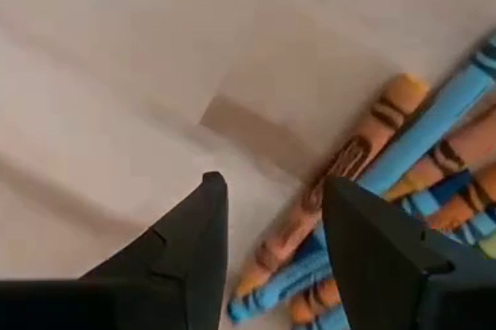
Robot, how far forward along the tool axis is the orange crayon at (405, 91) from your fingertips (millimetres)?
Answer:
That'd be 15 mm.
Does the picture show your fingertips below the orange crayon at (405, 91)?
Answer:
Yes.
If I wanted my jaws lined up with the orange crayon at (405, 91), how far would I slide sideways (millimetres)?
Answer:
Looks like 35 mm right.
